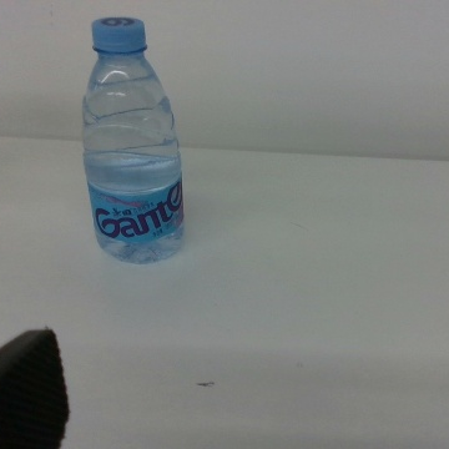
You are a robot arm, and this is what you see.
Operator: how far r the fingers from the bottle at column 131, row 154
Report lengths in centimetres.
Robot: 27.4 centimetres.
